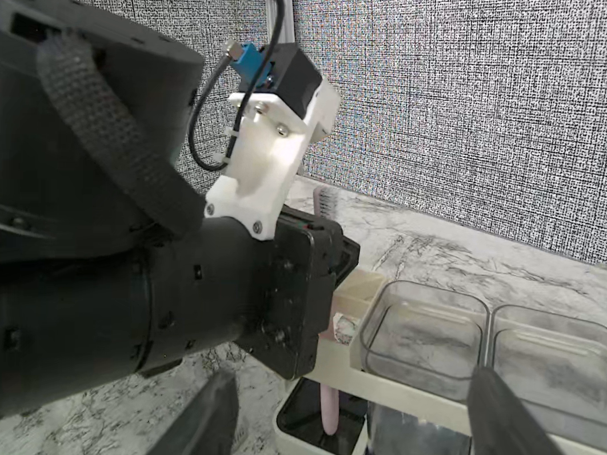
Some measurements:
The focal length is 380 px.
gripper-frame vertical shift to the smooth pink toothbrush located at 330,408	down: 7 inches
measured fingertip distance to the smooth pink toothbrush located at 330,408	8 inches
